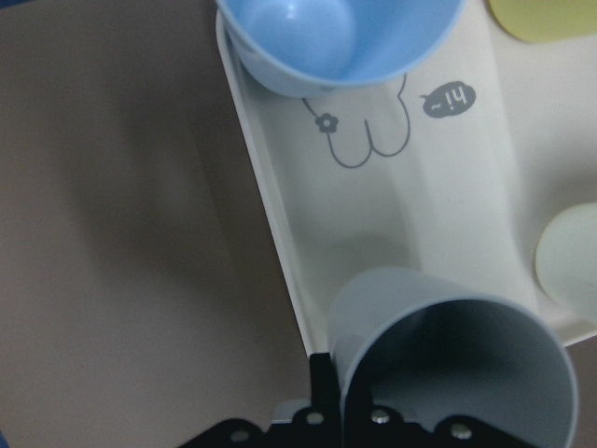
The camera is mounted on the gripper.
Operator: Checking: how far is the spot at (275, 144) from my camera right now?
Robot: 202 mm
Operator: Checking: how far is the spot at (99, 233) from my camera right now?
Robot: 195 mm
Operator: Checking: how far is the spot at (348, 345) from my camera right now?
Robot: 148 mm
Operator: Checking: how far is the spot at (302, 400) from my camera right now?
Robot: 130 mm
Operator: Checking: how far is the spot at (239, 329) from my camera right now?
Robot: 211 mm
